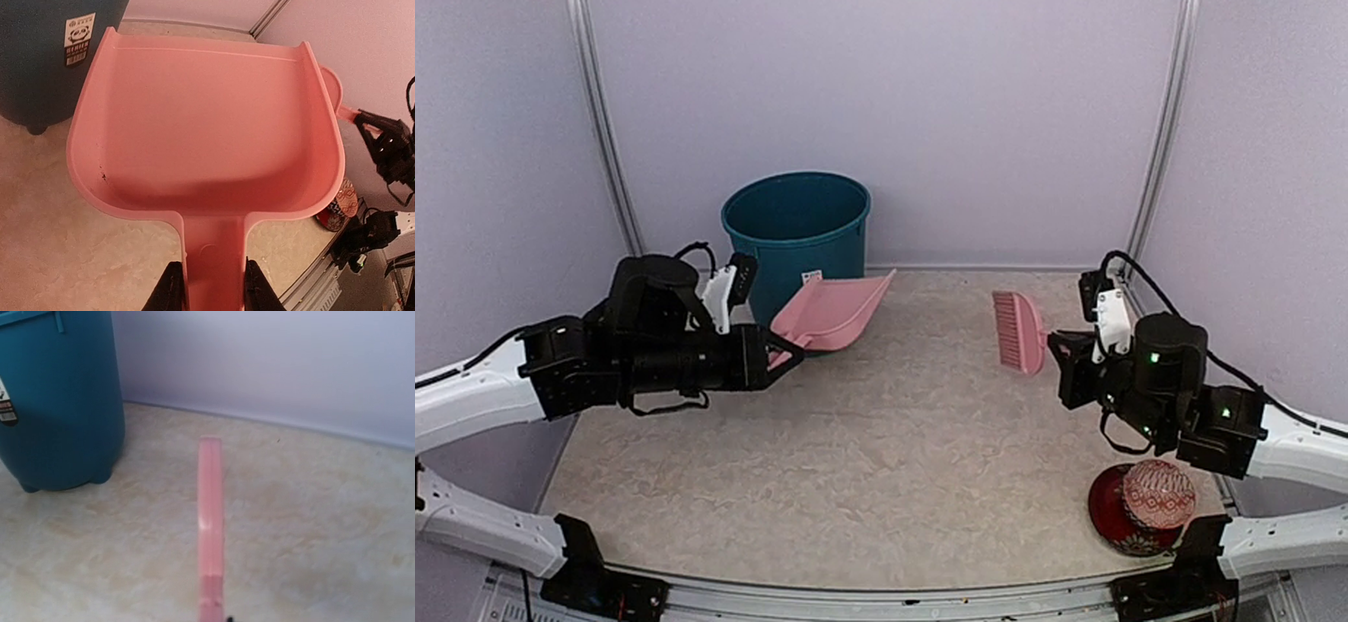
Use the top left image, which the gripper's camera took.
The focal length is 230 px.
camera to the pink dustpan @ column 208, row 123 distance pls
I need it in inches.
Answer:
5.3 inches
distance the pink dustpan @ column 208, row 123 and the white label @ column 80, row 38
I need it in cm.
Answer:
16.2 centimeters
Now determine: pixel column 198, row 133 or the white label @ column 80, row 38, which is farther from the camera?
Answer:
the white label @ column 80, row 38
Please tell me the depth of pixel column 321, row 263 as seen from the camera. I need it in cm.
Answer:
44.5 centimeters
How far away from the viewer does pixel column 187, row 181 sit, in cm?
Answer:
12.7 centimeters
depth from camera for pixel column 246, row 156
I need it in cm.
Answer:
13.3 centimeters
